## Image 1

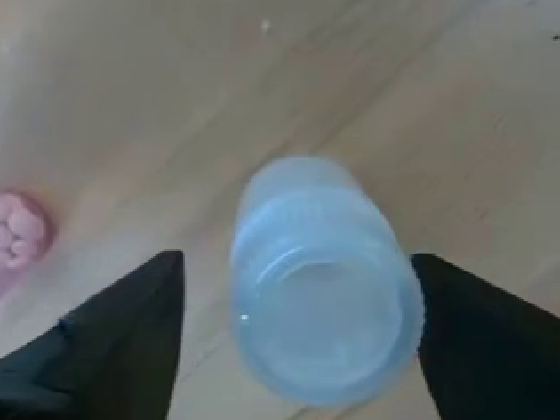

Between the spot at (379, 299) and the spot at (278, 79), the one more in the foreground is the spot at (379, 299).
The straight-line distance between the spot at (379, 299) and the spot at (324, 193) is 1.0 inches.
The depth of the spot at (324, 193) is 4.2 inches.
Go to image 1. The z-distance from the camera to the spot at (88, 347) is 2.7 inches.
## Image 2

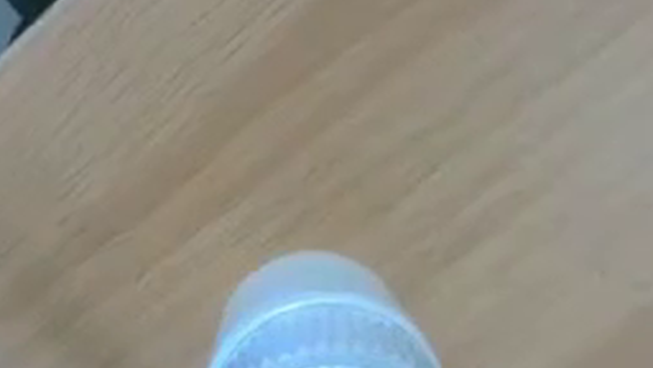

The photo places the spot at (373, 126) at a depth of 6.3 inches.
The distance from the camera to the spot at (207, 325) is 6.2 inches.
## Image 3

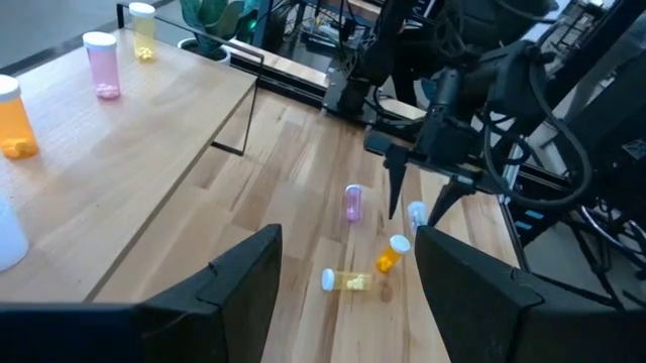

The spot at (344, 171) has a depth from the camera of 24.3 inches.
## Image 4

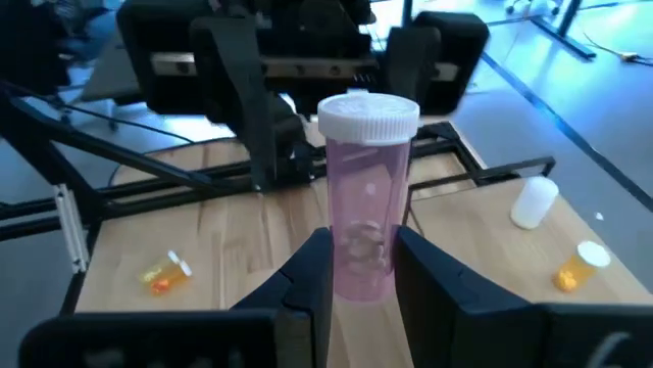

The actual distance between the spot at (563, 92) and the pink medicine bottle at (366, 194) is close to 108.5 inches.
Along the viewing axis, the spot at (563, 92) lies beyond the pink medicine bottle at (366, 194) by 85.3 inches.
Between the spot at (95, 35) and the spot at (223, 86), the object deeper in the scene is the spot at (95, 35).
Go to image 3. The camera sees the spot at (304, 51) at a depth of 106.8 inches.
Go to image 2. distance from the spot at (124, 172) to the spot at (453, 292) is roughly 2.6 inches
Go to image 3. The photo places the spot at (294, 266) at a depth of 17.4 inches.
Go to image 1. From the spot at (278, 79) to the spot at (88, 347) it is 3.7 inches.
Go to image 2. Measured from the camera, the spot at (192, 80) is 6.2 inches away.
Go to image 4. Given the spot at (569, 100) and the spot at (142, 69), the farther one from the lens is the spot at (569, 100).
